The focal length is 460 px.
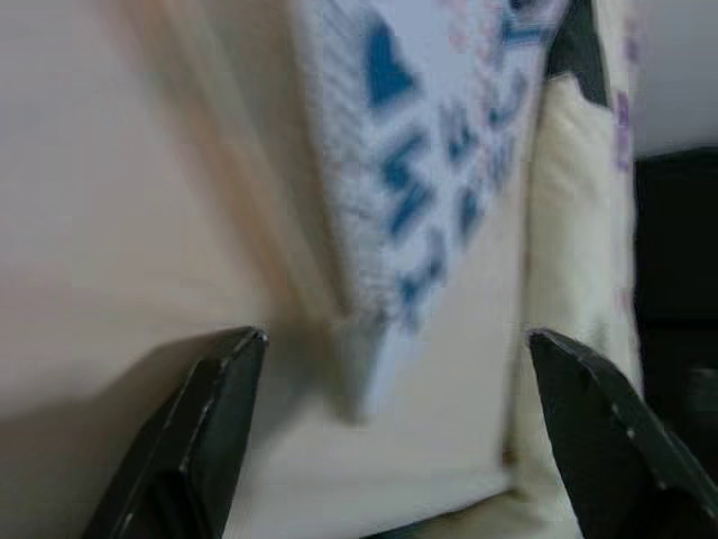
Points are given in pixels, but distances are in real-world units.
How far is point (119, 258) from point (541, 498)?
11.65 inches

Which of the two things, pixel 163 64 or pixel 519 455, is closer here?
pixel 163 64

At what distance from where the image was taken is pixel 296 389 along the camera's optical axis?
12.0cm

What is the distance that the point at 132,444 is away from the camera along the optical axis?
0.226ft

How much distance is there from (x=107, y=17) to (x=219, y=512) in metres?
0.086

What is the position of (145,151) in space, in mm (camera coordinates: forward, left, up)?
(84, 40, 21)

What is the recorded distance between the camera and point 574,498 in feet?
0.296

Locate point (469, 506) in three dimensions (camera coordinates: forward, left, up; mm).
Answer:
(304, -72, -161)

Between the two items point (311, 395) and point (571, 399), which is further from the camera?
point (311, 395)

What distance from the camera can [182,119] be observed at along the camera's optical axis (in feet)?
0.287

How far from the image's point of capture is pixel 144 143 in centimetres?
8.3

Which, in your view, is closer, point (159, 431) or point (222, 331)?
point (159, 431)

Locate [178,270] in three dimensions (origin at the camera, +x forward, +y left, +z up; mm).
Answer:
(93, 37, -1)

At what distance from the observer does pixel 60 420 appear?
80 mm

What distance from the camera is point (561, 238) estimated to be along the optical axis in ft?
1.167

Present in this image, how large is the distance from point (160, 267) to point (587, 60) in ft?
1.525

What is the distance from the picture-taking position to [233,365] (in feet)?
0.274

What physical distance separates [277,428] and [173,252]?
0.054 meters

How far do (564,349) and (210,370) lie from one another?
0.071 metres

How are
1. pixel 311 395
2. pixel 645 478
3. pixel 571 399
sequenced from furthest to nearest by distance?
pixel 311 395, pixel 571 399, pixel 645 478

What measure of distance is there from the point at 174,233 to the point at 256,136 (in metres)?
0.027

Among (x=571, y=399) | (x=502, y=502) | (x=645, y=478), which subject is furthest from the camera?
(x=502, y=502)

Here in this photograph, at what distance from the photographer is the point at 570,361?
0.092 meters
